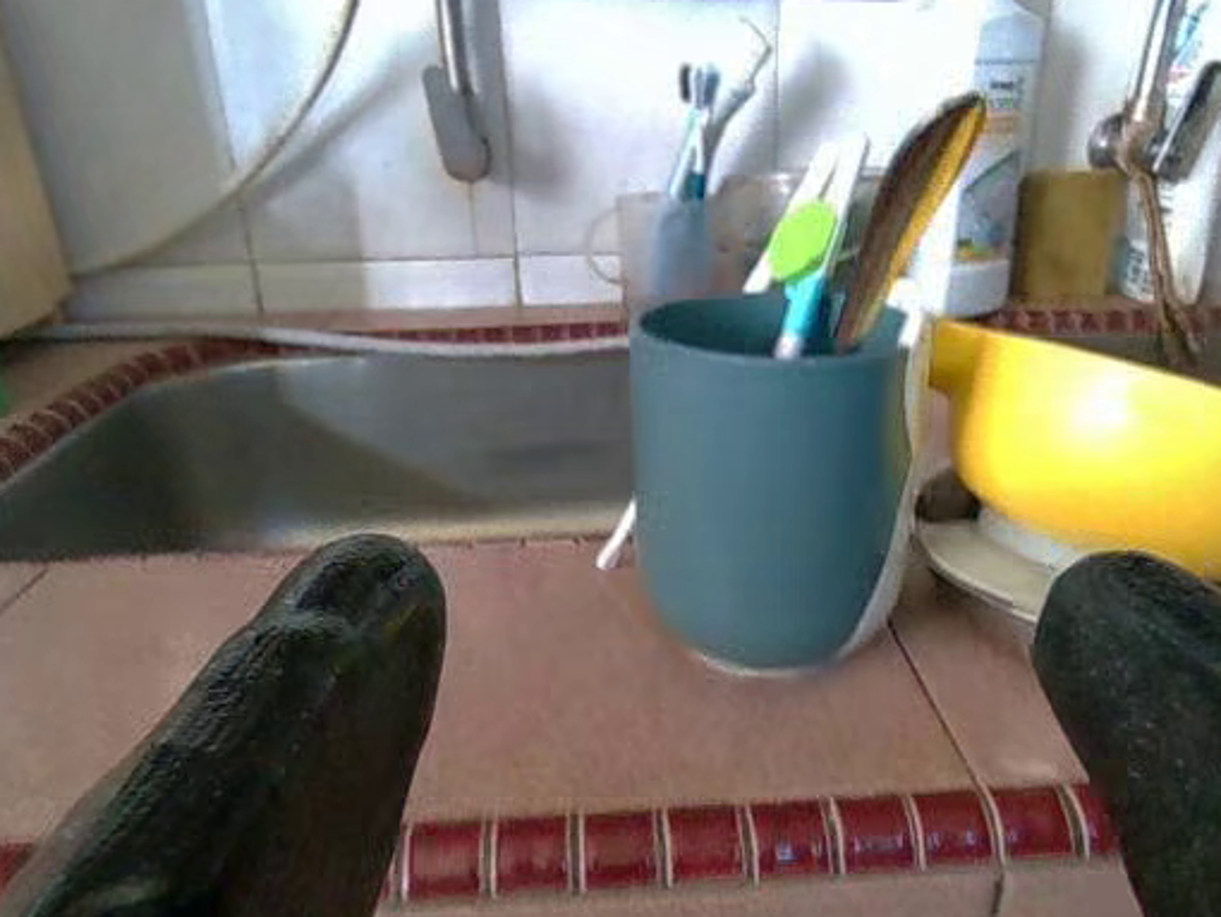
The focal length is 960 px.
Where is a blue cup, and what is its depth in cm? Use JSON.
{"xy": [769, 480], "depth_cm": 24.4}
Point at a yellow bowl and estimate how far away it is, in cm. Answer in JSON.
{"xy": [1147, 446], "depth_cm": 24.0}
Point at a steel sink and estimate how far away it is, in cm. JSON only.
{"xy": [286, 446], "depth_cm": 66.5}
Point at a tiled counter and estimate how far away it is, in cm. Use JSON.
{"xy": [549, 676], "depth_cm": 28.3}
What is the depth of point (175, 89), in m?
0.654
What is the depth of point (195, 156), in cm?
67.3
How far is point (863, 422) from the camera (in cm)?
23.9
